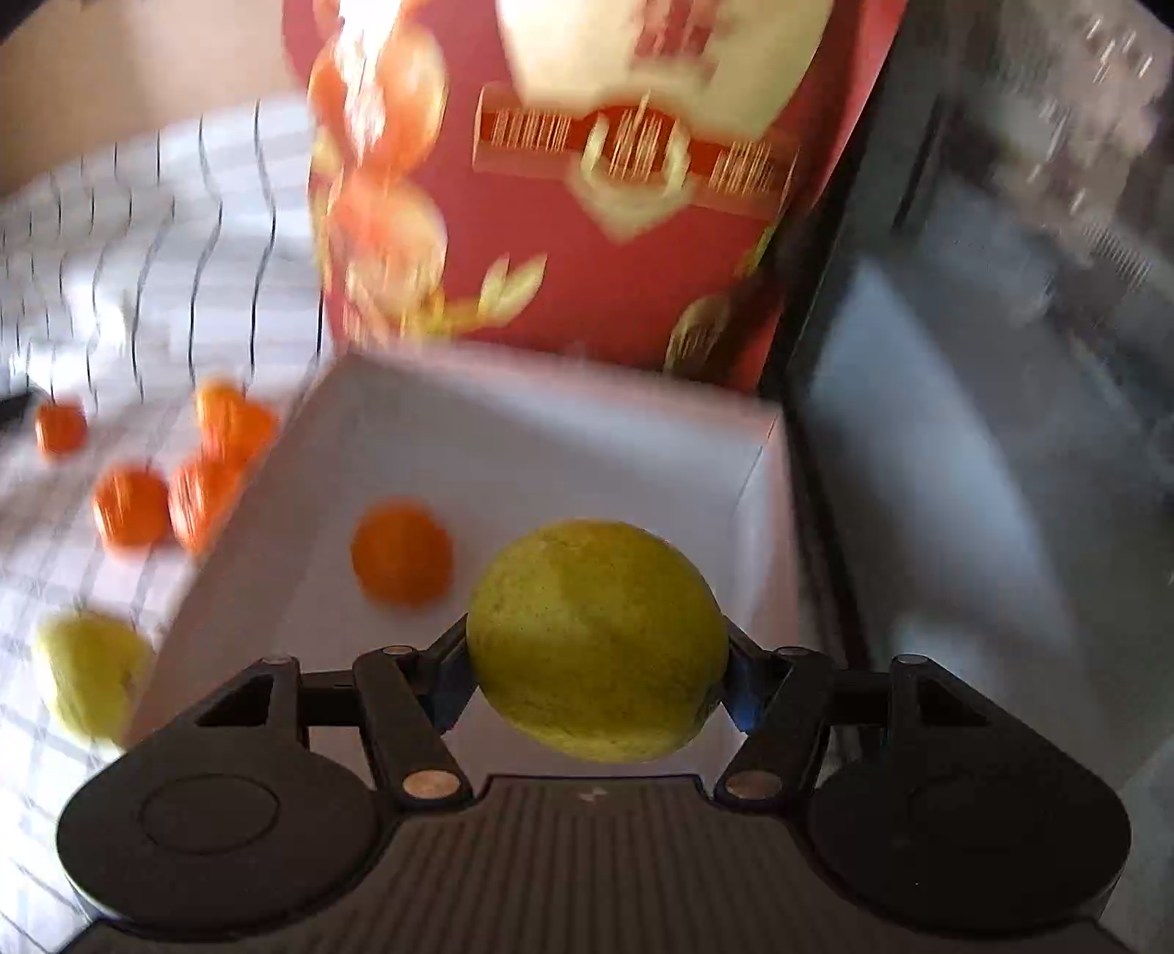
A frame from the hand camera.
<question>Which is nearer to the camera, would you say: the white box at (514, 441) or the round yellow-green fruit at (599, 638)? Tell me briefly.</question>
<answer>The round yellow-green fruit is closer.</answer>
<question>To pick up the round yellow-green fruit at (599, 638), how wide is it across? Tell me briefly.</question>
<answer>roughly 54mm</answer>
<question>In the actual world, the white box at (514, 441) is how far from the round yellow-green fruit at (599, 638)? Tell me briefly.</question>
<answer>Roughly 156mm.</answer>
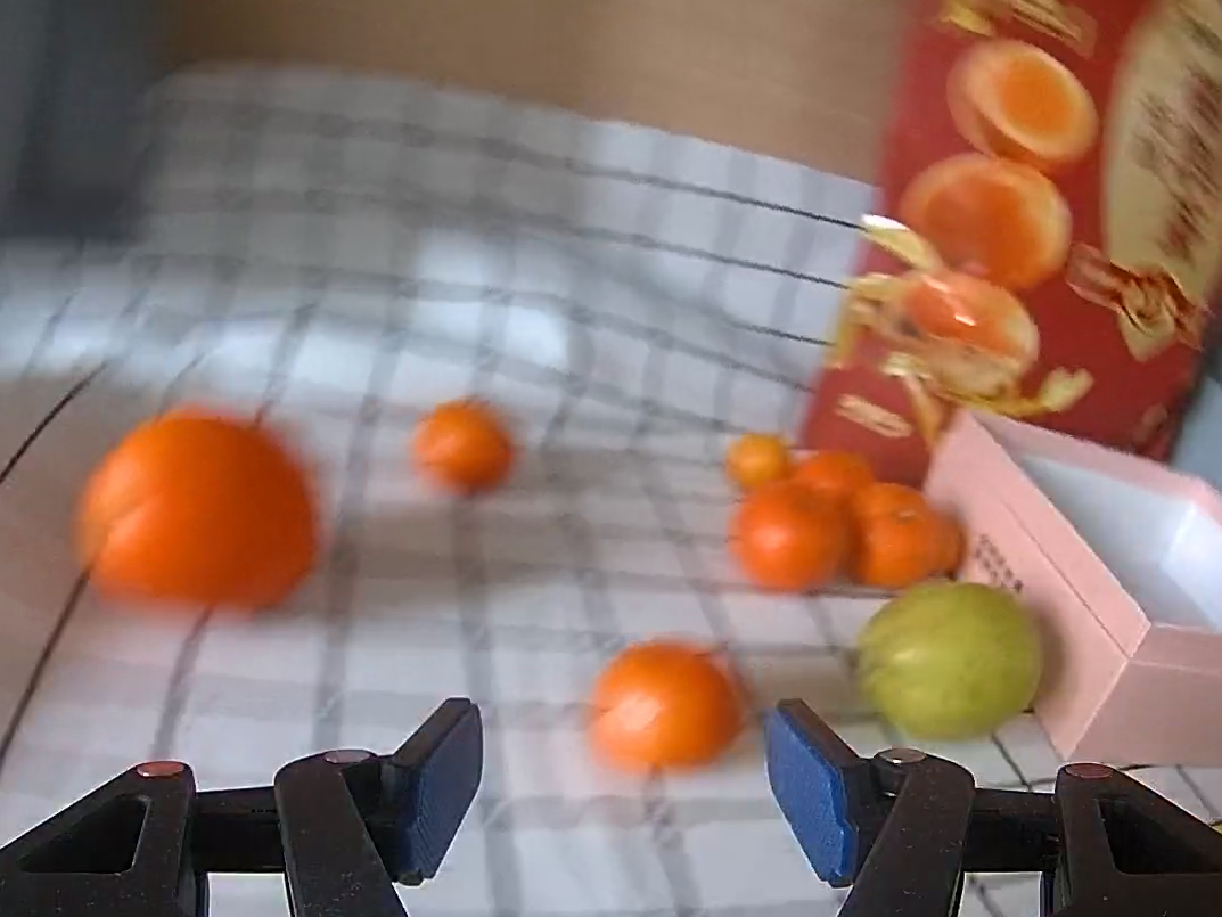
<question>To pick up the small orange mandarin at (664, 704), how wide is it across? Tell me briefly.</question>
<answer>roughly 47mm</answer>
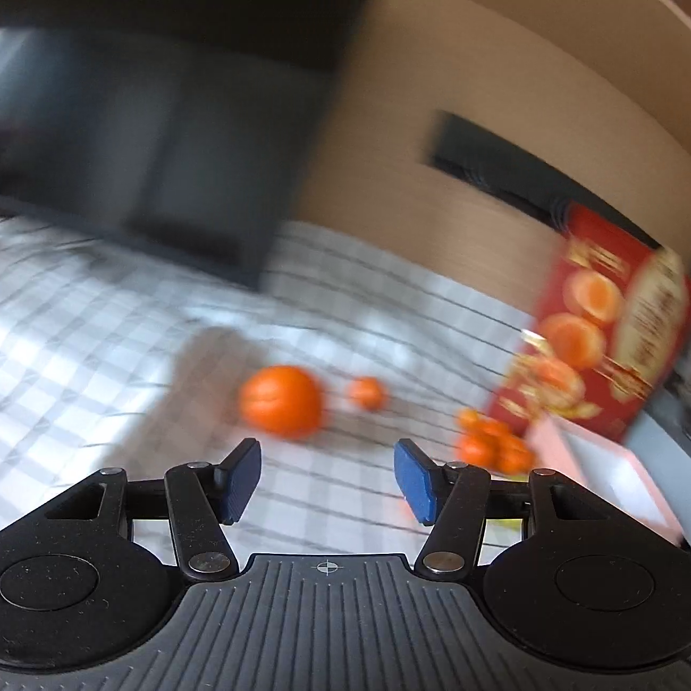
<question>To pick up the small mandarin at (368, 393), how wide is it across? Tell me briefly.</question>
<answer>roughly 49mm</answer>
